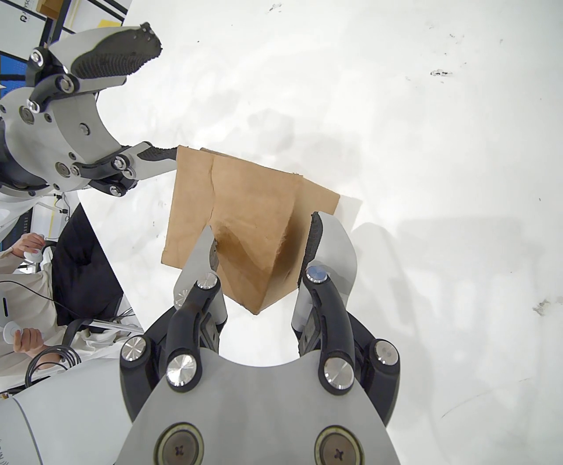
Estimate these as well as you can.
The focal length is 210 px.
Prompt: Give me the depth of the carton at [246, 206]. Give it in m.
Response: Somewhere near 0.114 metres.

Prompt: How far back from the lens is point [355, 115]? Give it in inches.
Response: The camera is 6.3 inches from point [355, 115].

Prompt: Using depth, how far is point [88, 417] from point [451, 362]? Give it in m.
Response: About 0.479 metres.

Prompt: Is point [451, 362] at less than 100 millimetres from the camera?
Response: No.

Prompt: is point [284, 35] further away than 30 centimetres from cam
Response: No.

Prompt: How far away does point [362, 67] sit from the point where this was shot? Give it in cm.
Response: 15.6 centimetres or so.

